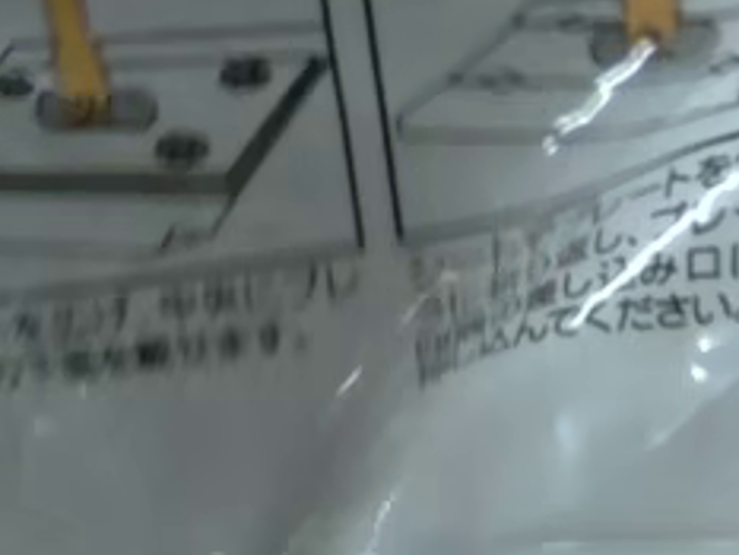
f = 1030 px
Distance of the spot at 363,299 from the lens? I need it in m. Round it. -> Approximately 0.08 meters
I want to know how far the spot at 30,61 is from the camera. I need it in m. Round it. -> Approximately 0.08 meters
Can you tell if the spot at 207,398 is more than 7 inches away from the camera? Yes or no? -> No
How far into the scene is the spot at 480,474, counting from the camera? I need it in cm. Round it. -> Approximately 9 centimeters
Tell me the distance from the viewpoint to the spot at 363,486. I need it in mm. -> Approximately 87 millimeters
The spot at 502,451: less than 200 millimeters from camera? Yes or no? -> Yes
